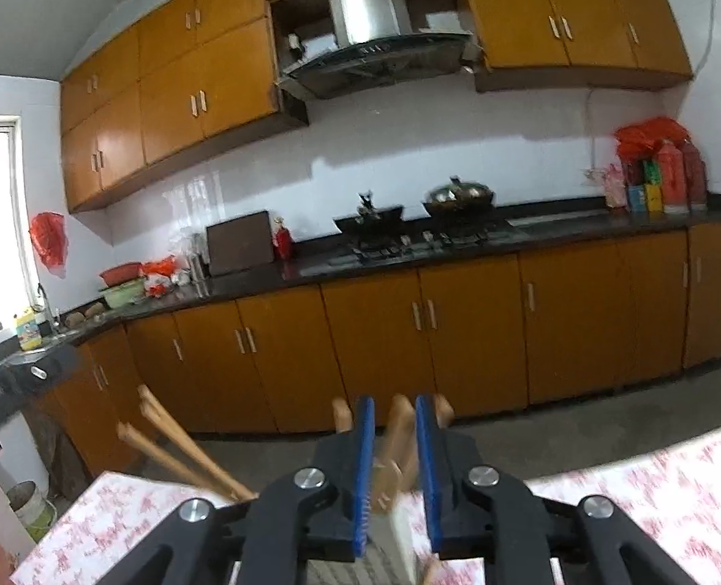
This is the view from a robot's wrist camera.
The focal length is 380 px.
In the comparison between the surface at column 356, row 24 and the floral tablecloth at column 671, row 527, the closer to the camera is the floral tablecloth at column 671, row 527.
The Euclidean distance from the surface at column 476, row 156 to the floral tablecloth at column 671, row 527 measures 180 cm.
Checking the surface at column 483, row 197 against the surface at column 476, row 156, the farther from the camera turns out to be the surface at column 476, row 156.
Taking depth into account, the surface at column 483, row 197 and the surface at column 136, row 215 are 218 cm apart.
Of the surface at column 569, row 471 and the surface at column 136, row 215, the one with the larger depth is the surface at column 136, row 215.
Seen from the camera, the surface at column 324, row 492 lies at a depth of 7 cm.
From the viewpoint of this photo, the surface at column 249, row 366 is 161 cm away.
